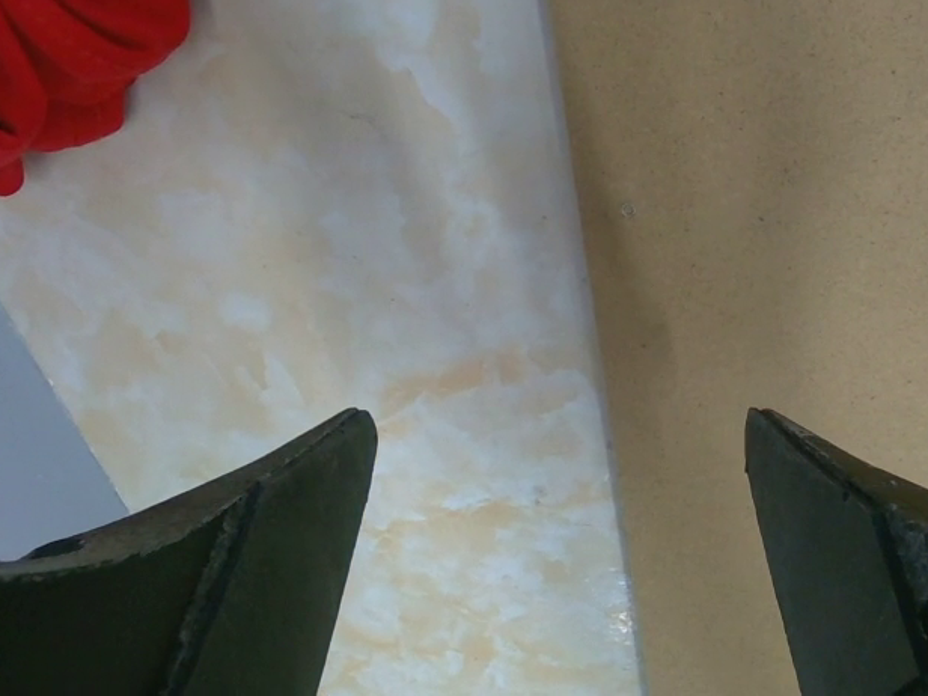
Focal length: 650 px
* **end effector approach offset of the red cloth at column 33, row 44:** 5.4cm
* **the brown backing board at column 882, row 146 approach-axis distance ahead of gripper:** 5.4cm
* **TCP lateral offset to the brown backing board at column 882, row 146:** right 7.8cm
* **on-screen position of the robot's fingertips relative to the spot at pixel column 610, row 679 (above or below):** above
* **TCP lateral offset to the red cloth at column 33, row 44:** left 11.2cm
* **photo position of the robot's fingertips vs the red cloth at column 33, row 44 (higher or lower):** lower
